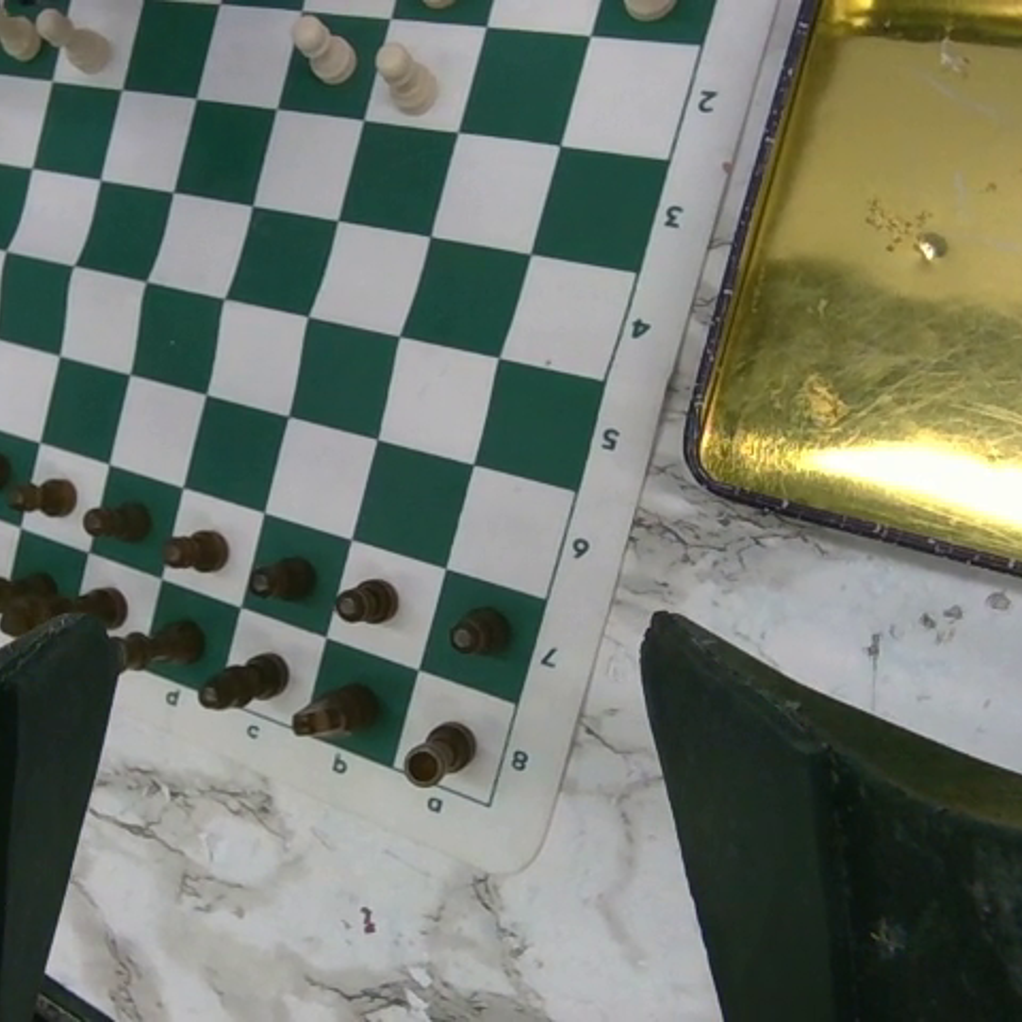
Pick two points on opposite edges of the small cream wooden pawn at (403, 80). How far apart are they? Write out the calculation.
Actual span ~ 2.5 cm
Edges: (376, 53), (429, 105)
Span in the image = sqrt((429 - 376)**2 + (105 - 53)**2) = 74 px
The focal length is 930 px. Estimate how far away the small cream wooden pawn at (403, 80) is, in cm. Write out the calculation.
Distance from the camera = focal length * actual span / span in the image = 930 * 2.5 / 74 = 31.4 cm
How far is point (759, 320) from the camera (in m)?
0.28
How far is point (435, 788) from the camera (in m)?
0.32
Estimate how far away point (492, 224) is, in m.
0.32
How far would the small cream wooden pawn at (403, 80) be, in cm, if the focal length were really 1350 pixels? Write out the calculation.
Distance from the camera = focal length * actual span / span in the image = 1350 * 2.5 / 74 = 45.6 cm
